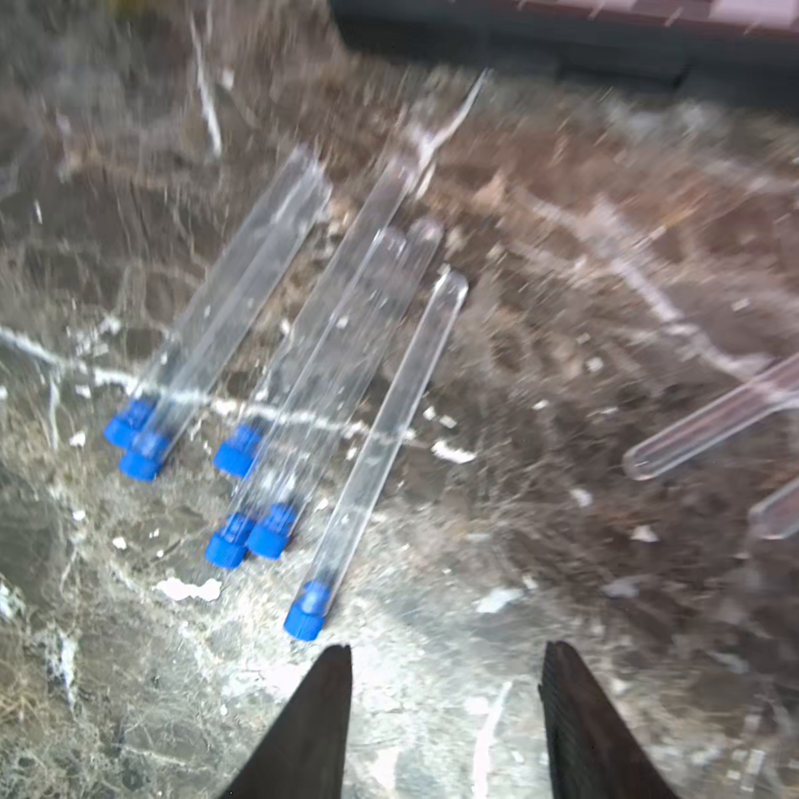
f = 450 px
To point right at the stoppered test tube at <218, 317>, I need to shift 4.5in to the left and 1.0in up.
The blue stopper at <267, 542> is located 4.9in from the end effector's fingertips.
Ignoring sideways offset, the stoppered test tube at <218, 317> is ahead of the fingertips along the approach axis by 6.2in.
